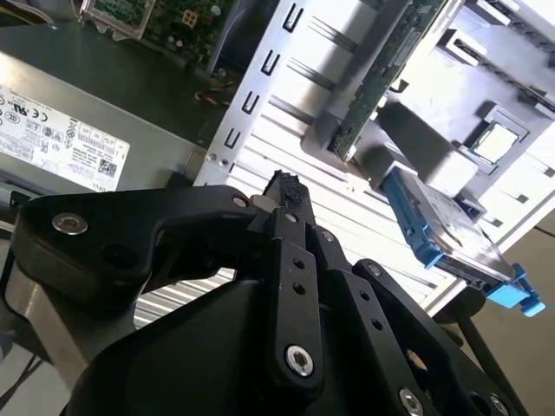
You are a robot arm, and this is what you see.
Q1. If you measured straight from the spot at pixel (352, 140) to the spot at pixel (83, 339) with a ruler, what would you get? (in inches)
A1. A string stretched from the spot at pixel (352, 140) to the spot at pixel (83, 339) would measure 10.0in.

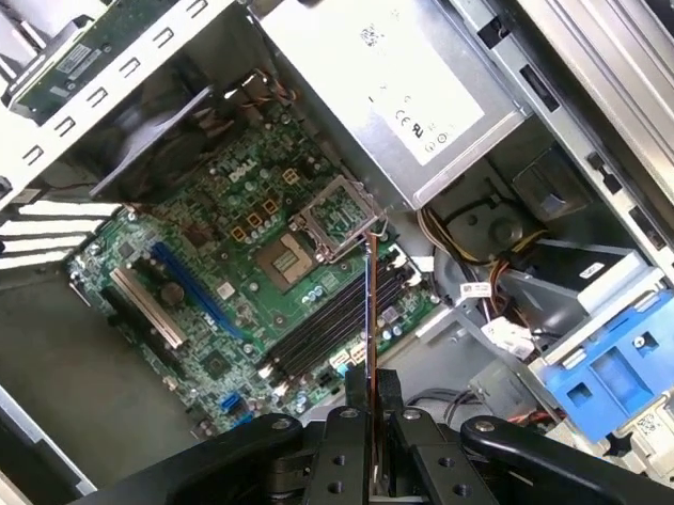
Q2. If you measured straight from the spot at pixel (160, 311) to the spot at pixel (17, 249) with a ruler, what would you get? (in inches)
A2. A string stretched from the spot at pixel (160, 311) to the spot at pixel (17, 249) would measure 4.6in.

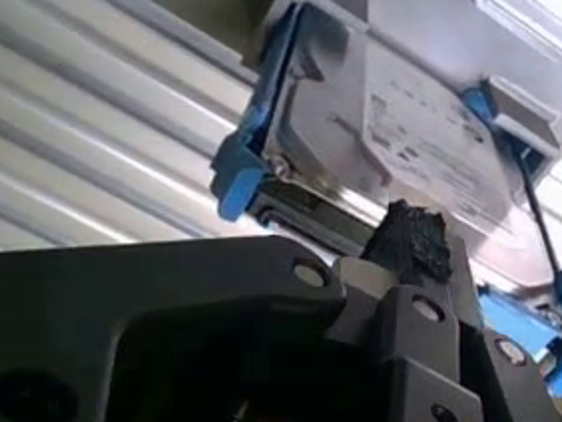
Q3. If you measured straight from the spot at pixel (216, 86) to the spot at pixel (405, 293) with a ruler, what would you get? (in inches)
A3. A string stretched from the spot at pixel (216, 86) to the spot at pixel (405, 293) would measure 9.8in.

